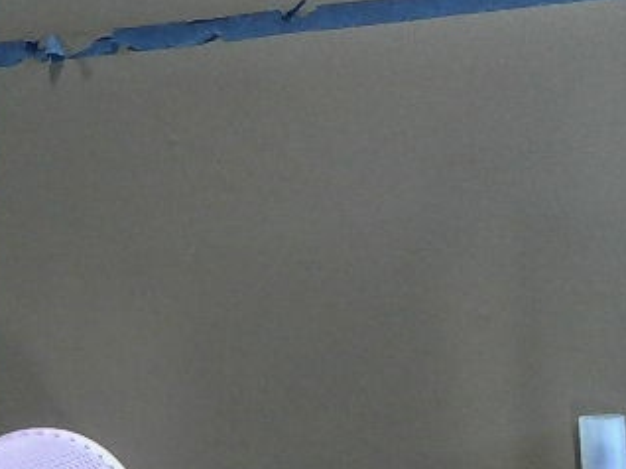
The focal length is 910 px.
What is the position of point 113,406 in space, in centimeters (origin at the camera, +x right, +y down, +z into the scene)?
(-7.3, 6.3, 34.4)

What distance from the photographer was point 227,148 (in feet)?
1.13

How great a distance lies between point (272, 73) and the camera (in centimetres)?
34.5

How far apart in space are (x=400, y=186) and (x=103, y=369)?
0.13m

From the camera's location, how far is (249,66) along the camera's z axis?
347mm

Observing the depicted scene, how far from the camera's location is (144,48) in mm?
355

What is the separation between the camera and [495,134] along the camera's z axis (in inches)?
12.91

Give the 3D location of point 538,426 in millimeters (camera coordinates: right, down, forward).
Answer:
(79, 67, 317)

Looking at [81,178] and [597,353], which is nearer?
[597,353]

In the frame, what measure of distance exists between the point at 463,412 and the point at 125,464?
12.5cm

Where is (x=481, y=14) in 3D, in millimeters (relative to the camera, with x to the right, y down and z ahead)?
(63, -82, 333)

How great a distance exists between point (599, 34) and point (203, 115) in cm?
15.1

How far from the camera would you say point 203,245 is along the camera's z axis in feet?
1.13

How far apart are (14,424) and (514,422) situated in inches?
7.24

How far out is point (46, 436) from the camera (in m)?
0.34

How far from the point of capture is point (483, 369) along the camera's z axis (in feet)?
1.06

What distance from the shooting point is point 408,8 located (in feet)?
1.11

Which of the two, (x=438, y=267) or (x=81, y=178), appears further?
(x=81, y=178)

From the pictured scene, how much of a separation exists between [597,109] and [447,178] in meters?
0.06

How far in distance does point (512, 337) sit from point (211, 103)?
0.14 metres
